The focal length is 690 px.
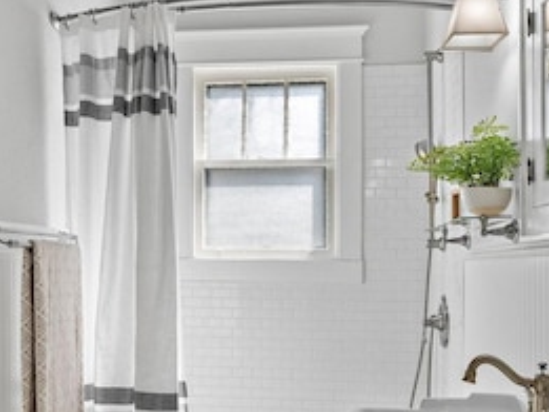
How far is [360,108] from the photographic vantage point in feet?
10.5

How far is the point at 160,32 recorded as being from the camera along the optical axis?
96.8 inches

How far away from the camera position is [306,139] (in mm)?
3272

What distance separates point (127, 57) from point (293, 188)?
1.08 meters

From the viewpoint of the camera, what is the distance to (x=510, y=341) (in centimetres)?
186

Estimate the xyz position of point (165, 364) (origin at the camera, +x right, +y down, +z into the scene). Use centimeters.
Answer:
(-38, 54, 231)

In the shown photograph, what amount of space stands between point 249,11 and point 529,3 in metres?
1.69

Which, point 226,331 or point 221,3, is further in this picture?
point 226,331

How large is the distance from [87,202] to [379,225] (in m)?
1.31

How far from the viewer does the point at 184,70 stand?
3295 mm

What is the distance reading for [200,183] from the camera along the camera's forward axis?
327cm

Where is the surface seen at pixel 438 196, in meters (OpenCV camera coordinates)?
(0.61, -0.03, 2.66)

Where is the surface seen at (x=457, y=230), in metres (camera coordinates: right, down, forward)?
(0.63, 0.09, 2.43)

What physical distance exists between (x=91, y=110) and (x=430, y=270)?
1460mm

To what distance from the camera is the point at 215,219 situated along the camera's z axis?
3.27 metres

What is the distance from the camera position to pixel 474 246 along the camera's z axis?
2.24 m

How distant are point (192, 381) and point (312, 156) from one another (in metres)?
1.18

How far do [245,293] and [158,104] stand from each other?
1.07 meters

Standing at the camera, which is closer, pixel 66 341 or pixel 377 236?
pixel 66 341

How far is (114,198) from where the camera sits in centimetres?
240

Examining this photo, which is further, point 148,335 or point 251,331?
point 251,331
